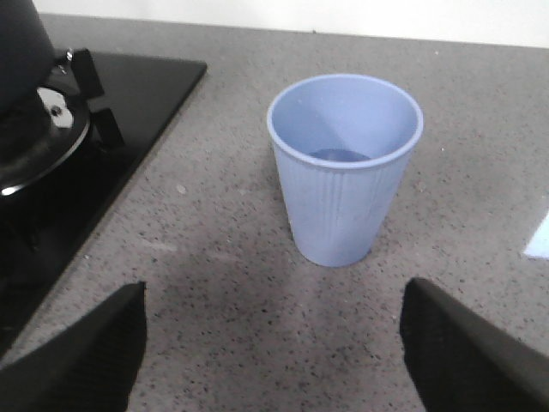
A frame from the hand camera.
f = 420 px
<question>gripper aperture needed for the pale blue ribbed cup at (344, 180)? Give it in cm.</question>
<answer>Roughly 7.8 cm</answer>
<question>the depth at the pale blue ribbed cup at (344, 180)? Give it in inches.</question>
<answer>Roughly 8.2 in</answer>
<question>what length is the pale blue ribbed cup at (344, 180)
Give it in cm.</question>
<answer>Roughly 11.3 cm</answer>
